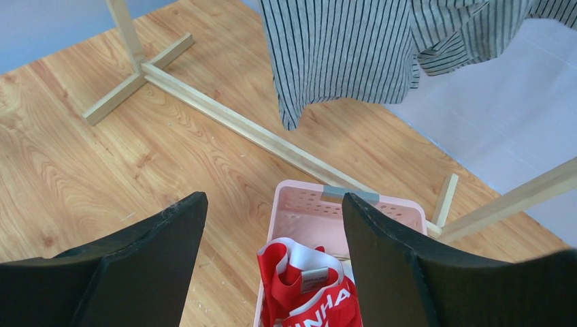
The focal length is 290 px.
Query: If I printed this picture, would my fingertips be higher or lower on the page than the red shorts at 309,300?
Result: Higher
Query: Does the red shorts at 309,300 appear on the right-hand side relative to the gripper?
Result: Yes
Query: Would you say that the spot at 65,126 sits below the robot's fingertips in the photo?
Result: No
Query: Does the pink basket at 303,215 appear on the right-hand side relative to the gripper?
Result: Yes
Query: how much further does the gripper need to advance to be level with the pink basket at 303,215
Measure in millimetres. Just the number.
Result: 156
